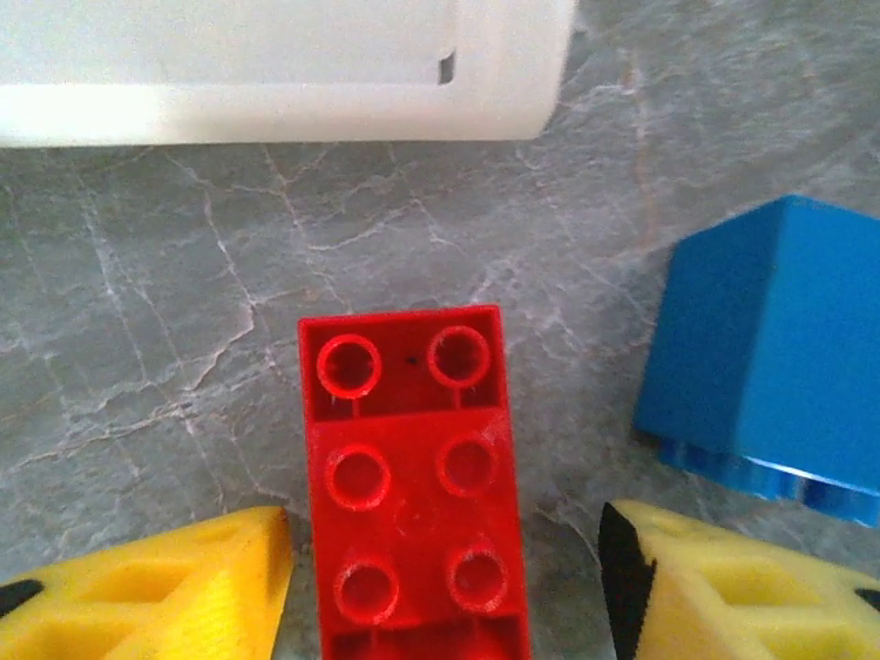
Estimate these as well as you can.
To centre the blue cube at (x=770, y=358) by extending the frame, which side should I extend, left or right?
Right.
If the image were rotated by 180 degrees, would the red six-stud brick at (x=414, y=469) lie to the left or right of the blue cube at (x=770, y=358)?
Right.
